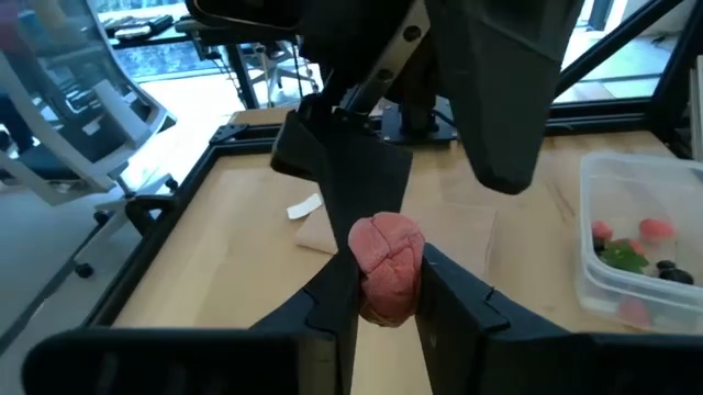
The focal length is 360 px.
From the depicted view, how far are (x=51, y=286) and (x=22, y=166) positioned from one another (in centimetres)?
69.3

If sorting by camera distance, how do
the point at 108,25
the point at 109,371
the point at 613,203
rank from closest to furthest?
the point at 109,371 → the point at 613,203 → the point at 108,25

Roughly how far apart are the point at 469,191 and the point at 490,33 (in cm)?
43.0

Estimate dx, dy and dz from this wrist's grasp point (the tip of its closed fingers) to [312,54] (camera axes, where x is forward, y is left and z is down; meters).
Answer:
(0.040, 0.028, -0.081)

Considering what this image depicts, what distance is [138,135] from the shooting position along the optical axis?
142.3cm

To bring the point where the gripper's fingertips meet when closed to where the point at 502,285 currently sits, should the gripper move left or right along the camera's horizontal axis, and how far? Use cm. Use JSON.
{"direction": "right", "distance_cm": 14.6}

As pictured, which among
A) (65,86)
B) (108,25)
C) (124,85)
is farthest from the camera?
(108,25)

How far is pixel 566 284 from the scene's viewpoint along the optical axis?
0.365 m

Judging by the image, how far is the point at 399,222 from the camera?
100 millimetres

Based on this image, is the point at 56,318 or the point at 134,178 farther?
the point at 134,178

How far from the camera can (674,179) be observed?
14.72 inches

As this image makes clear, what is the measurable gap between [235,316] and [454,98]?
377mm

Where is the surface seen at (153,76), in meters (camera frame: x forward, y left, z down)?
(2.983, 1.703, -1.059)

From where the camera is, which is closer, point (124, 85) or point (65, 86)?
point (65, 86)

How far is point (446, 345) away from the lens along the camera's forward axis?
0.254ft

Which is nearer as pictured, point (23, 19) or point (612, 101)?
point (612, 101)

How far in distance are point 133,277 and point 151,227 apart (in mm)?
81

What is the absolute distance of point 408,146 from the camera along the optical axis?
1.926 ft

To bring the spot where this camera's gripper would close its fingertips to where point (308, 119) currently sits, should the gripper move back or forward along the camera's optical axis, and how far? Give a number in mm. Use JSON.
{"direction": "forward", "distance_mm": 46}

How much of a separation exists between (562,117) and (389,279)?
1.964 feet

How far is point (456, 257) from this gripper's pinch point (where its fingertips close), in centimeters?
30.8

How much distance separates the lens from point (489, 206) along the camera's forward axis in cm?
43.8

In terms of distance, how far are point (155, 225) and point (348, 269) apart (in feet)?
1.625

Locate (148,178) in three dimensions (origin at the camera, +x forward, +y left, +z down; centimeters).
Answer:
(197.6, 115.0, -12.9)

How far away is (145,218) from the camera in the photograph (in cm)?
52.4

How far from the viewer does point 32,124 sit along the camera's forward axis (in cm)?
114.2

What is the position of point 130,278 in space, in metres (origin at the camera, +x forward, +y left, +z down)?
(0.435, 0.277, 0.095)
